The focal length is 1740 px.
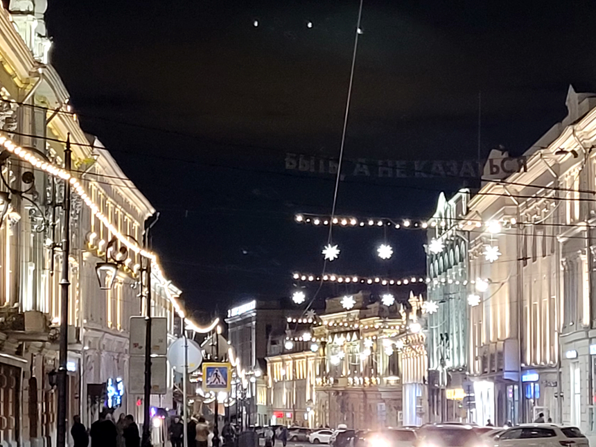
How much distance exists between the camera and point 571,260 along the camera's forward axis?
74273 mm

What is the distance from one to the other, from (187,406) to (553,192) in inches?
1215

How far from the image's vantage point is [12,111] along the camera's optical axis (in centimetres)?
5742

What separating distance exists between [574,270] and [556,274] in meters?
4.89

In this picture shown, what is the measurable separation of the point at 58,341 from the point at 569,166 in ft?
81.5

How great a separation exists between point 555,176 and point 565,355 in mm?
8363

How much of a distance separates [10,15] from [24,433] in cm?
1455

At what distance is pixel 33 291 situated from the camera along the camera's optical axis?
64.4 meters

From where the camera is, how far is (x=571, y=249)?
7409 centimetres

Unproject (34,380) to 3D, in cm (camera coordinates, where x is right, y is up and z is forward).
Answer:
(-956, -569, 6406)

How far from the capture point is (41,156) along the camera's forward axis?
4894 cm

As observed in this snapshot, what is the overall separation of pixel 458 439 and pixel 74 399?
1406 inches

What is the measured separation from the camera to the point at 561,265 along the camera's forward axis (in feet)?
250

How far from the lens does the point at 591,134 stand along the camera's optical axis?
69364mm

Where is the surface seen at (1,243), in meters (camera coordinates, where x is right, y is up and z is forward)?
(-9.60, -0.66, 57.37)

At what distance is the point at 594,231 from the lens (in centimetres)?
6908

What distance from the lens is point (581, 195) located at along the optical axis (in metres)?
71.5

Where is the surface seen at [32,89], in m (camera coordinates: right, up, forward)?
(-9.32, 4.71, 62.22)
